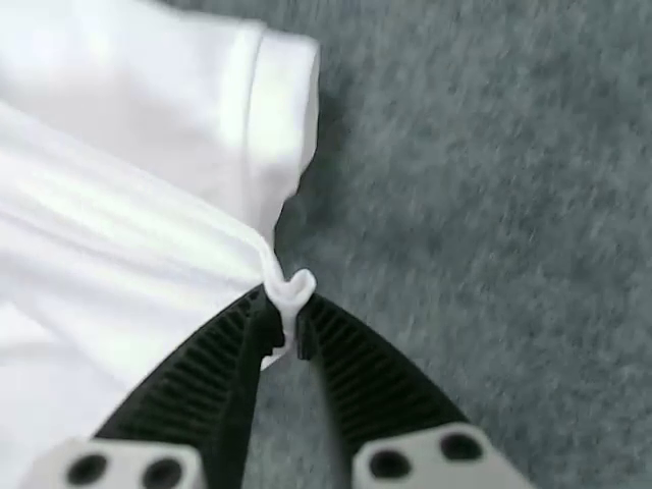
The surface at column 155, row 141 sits 5.8 in from the camera.
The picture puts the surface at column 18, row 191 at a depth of 5.7 in.
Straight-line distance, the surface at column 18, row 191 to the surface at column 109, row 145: 1.2 in.
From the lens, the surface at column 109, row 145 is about 5.8 in away.
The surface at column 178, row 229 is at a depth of 5.7 in.
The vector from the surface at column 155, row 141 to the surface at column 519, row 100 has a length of 5.8 in.
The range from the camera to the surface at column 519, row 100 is 7.8 in.
